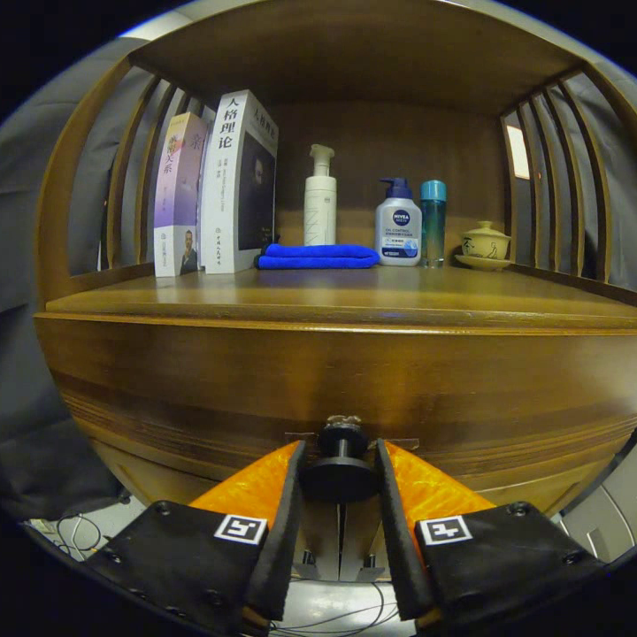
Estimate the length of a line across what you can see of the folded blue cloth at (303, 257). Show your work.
Physical size ≈ 13.3 cm
Endpoints: (259, 257), (378, 257)
Apparent size = 378 − 259 = 119 px
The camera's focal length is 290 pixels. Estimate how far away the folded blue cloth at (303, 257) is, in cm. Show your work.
Depth = focal length × physical size / apparent size = 290 × 13.3 / 119 = 32.4 cm
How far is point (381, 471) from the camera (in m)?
0.11
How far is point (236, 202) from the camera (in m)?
0.26
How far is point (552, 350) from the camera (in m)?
0.13
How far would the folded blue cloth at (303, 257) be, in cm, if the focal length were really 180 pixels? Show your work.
Depth = focal length × physical size / apparent size = 180 × 13.3 / 119 = 20.1 cm
